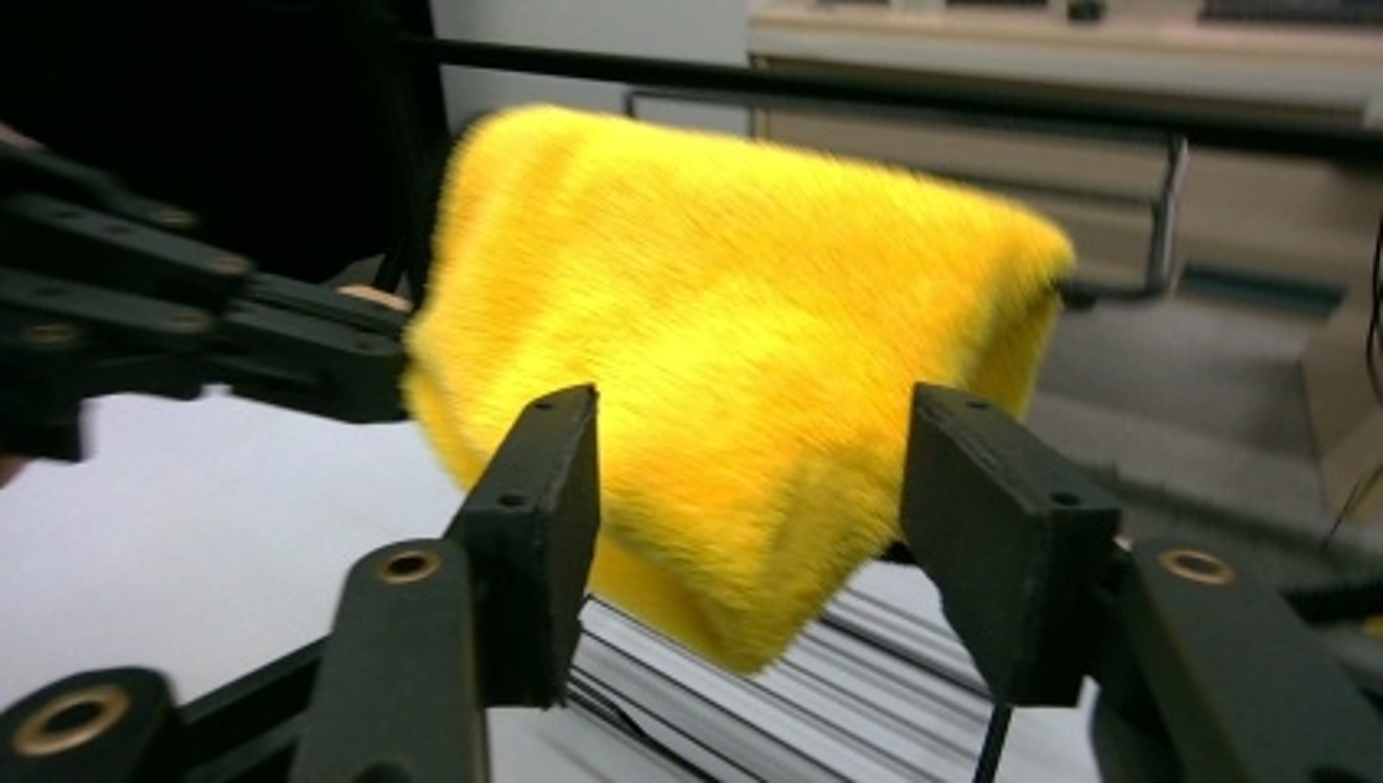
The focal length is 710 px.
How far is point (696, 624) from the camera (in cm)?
15.2
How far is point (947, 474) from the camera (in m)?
0.089
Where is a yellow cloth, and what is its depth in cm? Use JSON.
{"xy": [742, 278], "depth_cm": 15.7}
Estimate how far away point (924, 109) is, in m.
0.957
